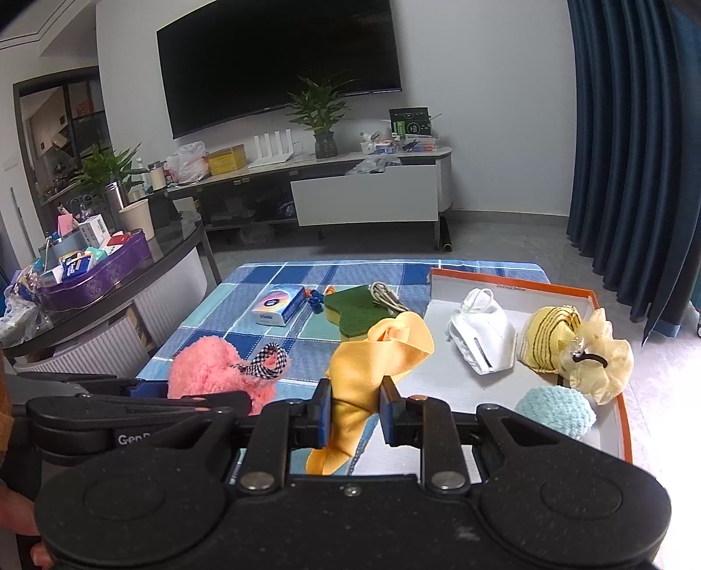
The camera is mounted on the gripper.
- the pale yellow scrunchie @ <600, 359> z-depth: 0.23 m
- lens-to-light blue fluffy ball distance: 0.20 m
- the surface at <272, 230> distance from lens: 1.80 m
- the surface at <155, 179> z-depth: 1.61 m
- proximity winner the surface at <423, 255> vs the yellow cloth @ <372, 364>: the yellow cloth @ <372, 364>
- the white face mask camera range: 0.33 m
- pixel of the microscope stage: not found
